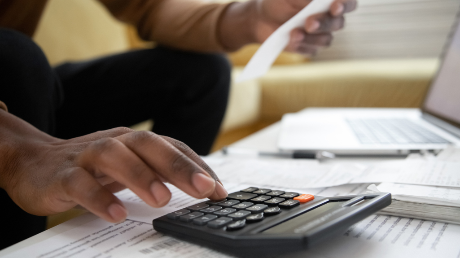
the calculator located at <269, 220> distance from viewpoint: 314 mm.
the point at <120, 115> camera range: 791 mm.
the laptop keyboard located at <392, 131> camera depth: 649 mm.
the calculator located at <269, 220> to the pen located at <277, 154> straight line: 302 mm.
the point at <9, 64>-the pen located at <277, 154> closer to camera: The point at <9, 64>.
